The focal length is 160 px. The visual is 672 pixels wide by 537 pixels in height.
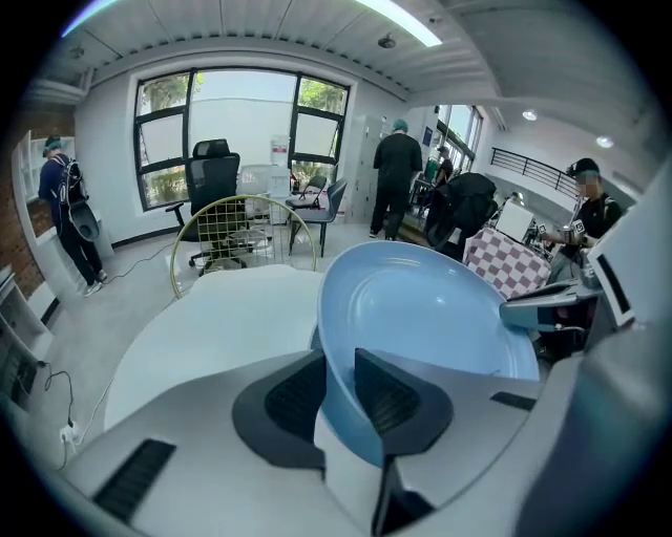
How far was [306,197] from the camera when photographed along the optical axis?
7.644ft

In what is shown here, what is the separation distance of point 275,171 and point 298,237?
98.4 centimetres

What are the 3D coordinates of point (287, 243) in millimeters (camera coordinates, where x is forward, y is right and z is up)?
(1831, -620, 322)

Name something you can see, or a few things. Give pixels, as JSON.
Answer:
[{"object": "plate", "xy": [420, 315]}]

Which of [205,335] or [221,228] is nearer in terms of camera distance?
[205,335]

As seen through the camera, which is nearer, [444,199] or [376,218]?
[444,199]

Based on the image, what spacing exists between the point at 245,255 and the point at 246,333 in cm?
144.1

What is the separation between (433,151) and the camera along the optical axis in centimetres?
324.3

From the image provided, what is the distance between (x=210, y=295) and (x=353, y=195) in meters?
2.57

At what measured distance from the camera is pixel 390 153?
167.5 centimetres

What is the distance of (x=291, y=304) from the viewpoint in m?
0.44

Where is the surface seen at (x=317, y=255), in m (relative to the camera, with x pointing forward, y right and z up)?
(1.700, -0.232, 0.166)

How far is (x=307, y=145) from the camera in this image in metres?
2.33

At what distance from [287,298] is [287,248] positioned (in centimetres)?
139.5

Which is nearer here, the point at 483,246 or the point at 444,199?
the point at 483,246

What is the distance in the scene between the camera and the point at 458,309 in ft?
0.50

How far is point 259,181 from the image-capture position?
163.5 centimetres

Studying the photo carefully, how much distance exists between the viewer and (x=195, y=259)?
4.191 ft
